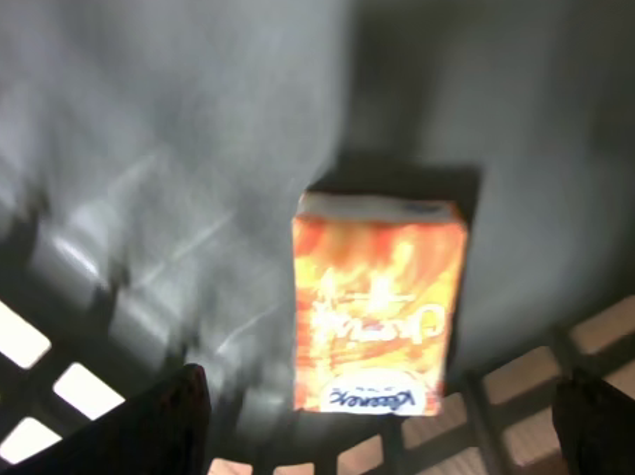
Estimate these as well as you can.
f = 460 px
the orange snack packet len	7.5 cm
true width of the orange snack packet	4.9 cm
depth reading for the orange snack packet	13.5 cm
